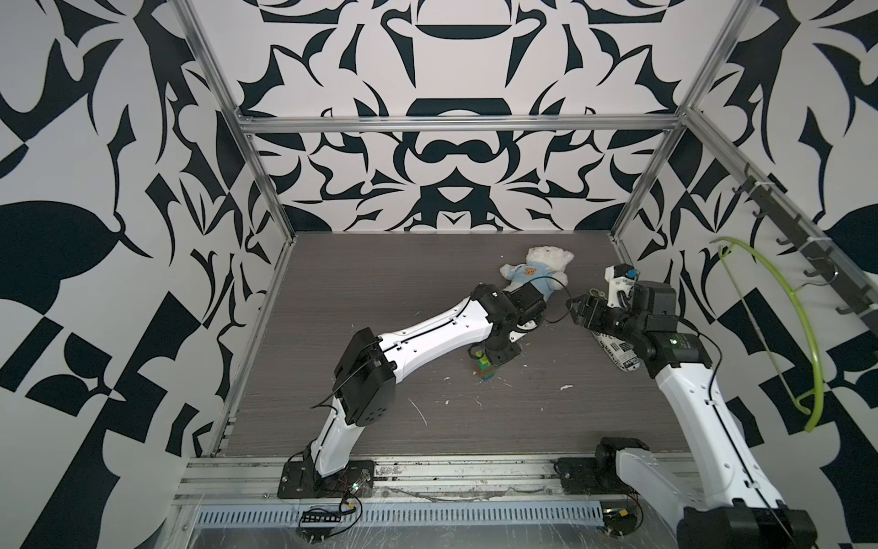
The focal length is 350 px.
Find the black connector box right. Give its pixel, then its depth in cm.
(617, 519), 73.0 cm
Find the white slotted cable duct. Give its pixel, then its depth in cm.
(534, 512), 72.0 cm
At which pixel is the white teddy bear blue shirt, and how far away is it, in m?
(543, 269), 1.014 m
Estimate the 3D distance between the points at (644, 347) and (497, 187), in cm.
71.8
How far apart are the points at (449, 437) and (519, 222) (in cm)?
76.0
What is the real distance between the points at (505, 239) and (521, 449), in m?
0.699
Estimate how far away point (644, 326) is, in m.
0.581
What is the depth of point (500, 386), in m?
0.891
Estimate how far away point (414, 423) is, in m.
0.832
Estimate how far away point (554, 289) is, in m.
0.991
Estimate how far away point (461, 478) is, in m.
0.769
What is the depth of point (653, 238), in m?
1.083
